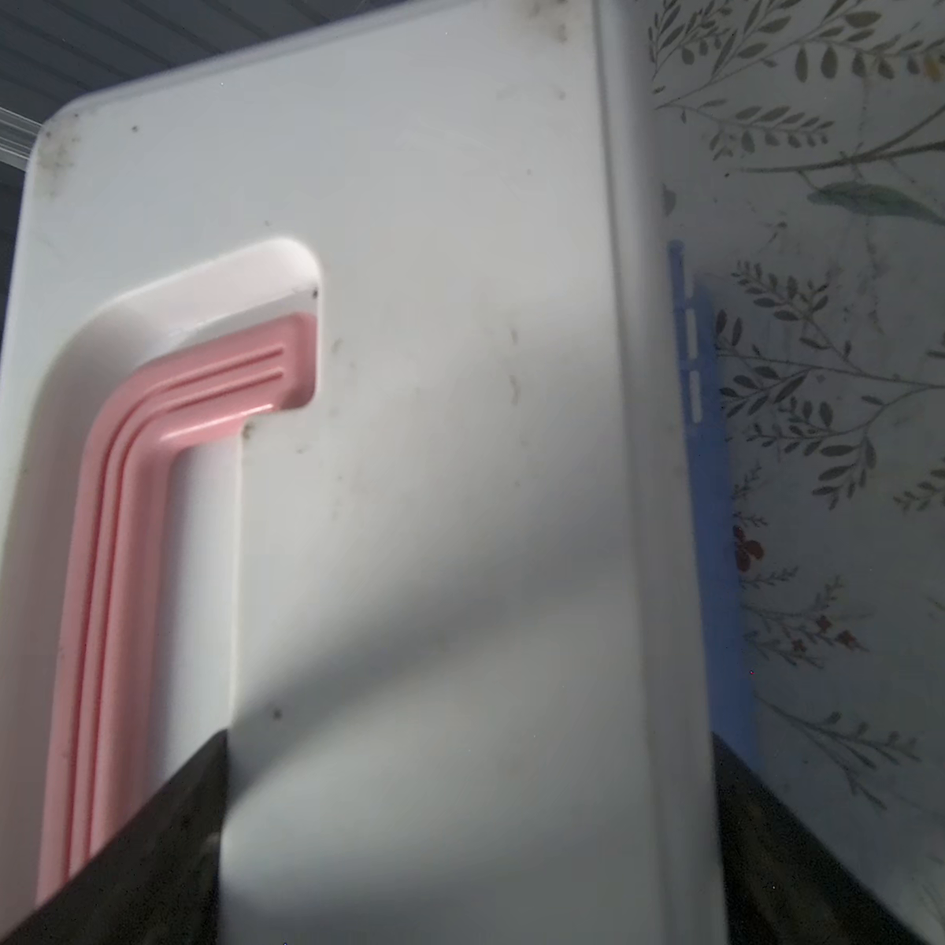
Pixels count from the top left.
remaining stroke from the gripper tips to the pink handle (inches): 1.4
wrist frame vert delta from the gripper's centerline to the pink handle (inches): up: 2.0
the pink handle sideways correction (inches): left: 2.1
